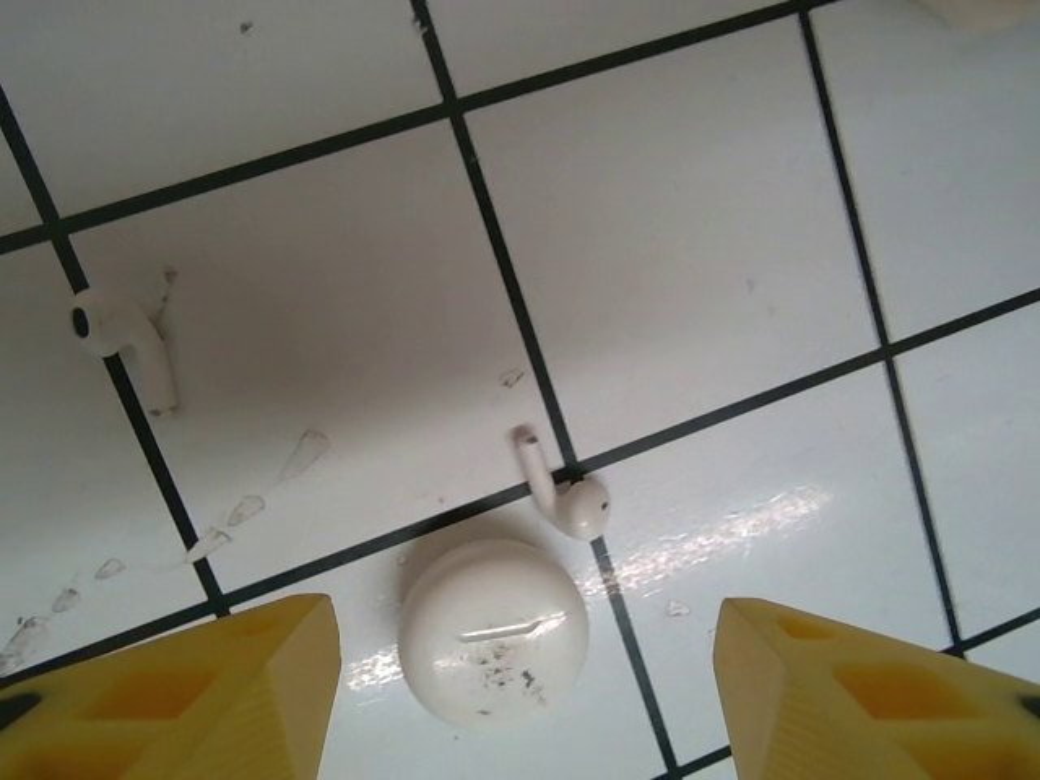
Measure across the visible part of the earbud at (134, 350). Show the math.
True size ≈ 3.1 cm
Opposite edges: (78, 294), (174, 390)
Apparent size = sqrt((174 - 78)^2 + (390 - 294)^2) = 136 px
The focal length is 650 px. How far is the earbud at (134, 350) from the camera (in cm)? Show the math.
Distance from the camera = focal length * true size / apparent size = 650 * 3.1 / 136 = 14.8 cm
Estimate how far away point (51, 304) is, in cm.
15.2
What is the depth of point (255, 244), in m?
0.158
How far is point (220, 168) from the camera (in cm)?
15.5
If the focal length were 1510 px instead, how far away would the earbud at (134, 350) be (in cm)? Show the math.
Distance from the camera = focal length * true size / apparent size = 1510 * 3.1 / 136 = 34.4 cm
